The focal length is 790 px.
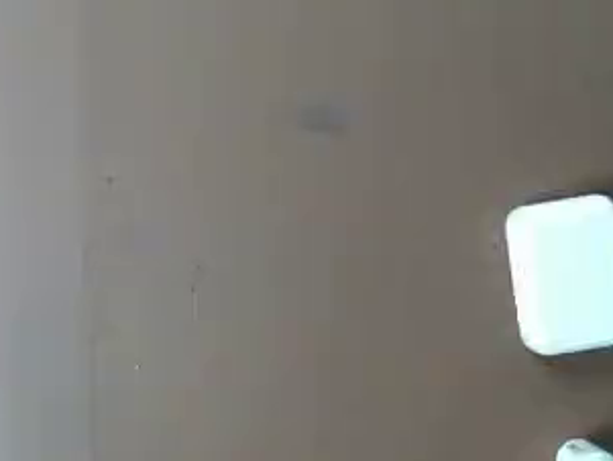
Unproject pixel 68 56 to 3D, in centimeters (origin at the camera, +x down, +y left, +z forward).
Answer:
(-12.7, 17.4, 57.1)

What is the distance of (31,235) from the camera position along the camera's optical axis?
56.9 centimetres

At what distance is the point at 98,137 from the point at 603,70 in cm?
37.2

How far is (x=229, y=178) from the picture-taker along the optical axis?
1.908 feet

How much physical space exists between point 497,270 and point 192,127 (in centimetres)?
24.9

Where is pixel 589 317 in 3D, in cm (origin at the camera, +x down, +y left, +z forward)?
(6.2, -19.8, 57.0)

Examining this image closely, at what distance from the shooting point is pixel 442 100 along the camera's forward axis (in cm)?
59.5

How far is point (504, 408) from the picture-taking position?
0.600 metres

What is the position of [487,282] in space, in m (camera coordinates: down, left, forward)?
(0.039, -0.133, 0.598)

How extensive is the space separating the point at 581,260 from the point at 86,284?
35.5 centimetres

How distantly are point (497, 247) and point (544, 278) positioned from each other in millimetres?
45

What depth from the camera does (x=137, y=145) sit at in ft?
1.889

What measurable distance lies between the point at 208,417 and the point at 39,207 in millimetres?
200

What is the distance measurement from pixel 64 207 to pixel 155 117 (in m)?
0.094

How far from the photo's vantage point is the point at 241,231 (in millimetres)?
583

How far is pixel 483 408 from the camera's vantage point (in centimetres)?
59.9

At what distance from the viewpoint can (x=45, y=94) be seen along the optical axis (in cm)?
57.0

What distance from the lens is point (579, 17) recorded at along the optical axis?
603 millimetres
